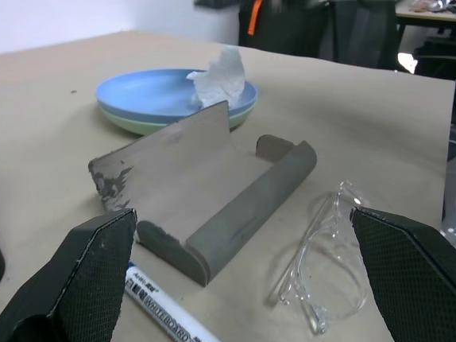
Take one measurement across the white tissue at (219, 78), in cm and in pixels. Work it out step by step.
Physical size ≈ 5.6 cm
Endpoints: (194, 85), (244, 73)
Size in pixels = √((244 - 194)² + (85 - 73)²) = 51 px
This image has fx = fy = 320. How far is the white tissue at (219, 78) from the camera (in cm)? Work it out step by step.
Depth = focal length · physical size / size in pixels = 320 · 5.6 / 51 = 35.1 cm
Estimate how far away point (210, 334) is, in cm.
13.8
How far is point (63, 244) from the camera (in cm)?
7.2
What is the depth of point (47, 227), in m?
0.212
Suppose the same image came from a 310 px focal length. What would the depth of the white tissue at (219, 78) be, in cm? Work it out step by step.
Depth = focal length · physical size / size in pixels = 310 · 5.6 / 51 = 34.0 cm
